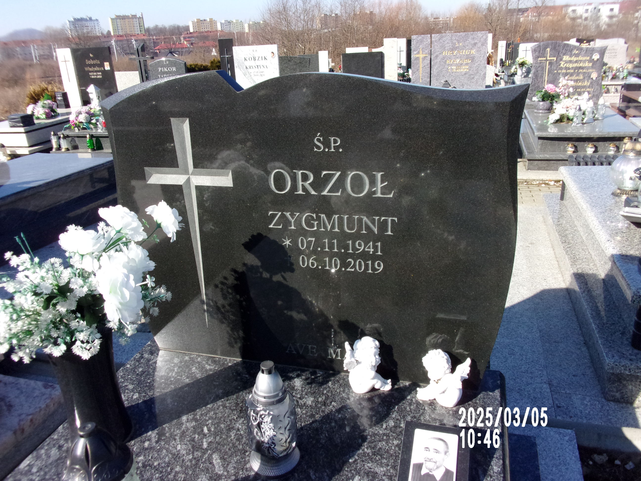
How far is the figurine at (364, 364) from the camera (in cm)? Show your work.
Opposite edges: (366, 336), (383, 390)
Actual span ≈ 15.5 cm
Span in the image = √((383 - 366)² + (390 - 336)²) = 57 px
Focal length ≈ 520 px
Distance from the camera = focal length × actual span / span in the image = 520 × 15.5 / 57 = 141.4 cm
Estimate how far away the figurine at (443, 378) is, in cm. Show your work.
Opposite edges: (439, 348), (425, 400)
Actual span ≈ 13.8 cm
Span in the image = √((439 - 425)² + (400 - 348)²) = 54 px
Distance from the camera = focal length × actual span / span in the image = 520 × 13.8 / 54 = 132.9 cm
